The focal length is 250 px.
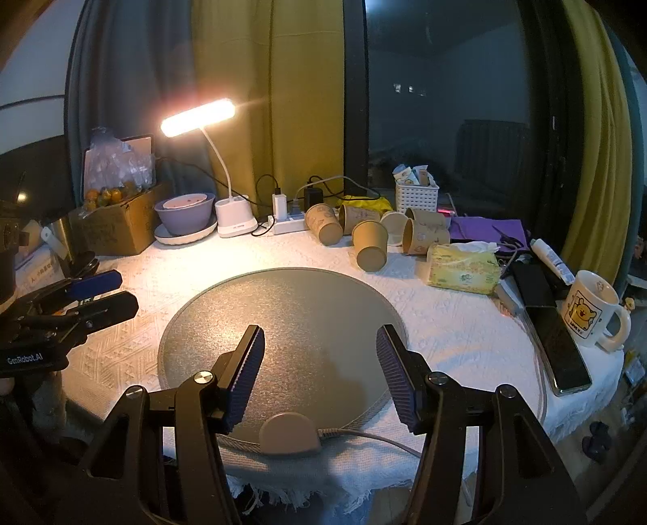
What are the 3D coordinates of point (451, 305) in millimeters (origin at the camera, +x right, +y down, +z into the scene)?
(190, 61, 323)

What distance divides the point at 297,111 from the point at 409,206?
34.4cm

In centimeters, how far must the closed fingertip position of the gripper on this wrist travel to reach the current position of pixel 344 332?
17.0

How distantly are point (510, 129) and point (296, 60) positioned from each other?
824 mm

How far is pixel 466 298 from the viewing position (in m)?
0.336

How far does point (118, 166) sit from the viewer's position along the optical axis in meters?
0.451

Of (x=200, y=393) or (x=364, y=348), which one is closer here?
(x=200, y=393)

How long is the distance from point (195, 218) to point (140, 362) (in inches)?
15.04

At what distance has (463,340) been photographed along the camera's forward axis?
10.37 inches

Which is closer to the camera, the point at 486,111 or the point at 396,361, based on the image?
the point at 396,361

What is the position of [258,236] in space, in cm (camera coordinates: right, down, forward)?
(-14.6, -6.6, 57.2)

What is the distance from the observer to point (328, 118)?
0.515 meters

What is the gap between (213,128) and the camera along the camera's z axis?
19.29 inches

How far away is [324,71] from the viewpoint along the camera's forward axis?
1.445ft

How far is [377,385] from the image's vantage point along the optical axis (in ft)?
0.729

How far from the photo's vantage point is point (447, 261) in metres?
0.345

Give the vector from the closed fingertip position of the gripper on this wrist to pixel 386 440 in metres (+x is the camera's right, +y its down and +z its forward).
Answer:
(0.054, 0.113, 0.037)

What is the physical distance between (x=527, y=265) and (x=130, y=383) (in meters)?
0.632

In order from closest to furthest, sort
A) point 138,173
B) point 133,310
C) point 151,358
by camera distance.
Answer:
point 133,310
point 151,358
point 138,173

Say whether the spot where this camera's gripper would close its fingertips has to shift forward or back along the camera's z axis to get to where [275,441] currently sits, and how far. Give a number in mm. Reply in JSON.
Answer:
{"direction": "forward", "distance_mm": 34}

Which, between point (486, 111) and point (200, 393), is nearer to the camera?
point (200, 393)

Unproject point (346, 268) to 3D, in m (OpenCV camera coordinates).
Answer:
(0.045, 0.008, 0.431)

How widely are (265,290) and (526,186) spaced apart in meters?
1.109

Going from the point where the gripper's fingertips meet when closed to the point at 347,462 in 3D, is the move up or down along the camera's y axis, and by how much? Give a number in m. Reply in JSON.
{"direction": "down", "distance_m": 0.125}

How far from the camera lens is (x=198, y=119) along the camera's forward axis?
38.1cm

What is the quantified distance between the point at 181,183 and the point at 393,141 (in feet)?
2.039

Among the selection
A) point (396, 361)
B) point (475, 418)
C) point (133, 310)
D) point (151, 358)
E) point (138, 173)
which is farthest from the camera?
point (138, 173)
